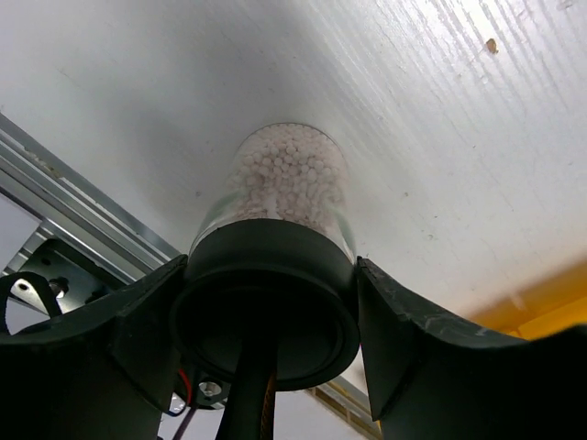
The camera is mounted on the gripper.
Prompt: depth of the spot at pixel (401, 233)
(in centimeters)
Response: 21.6

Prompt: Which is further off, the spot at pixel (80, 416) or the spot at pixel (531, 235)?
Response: spot at pixel (531, 235)

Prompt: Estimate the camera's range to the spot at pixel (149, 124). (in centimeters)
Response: 19.1

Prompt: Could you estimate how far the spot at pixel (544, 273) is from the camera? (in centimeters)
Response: 22.2

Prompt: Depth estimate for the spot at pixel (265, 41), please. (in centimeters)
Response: 16.3

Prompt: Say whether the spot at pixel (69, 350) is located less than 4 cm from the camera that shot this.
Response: No

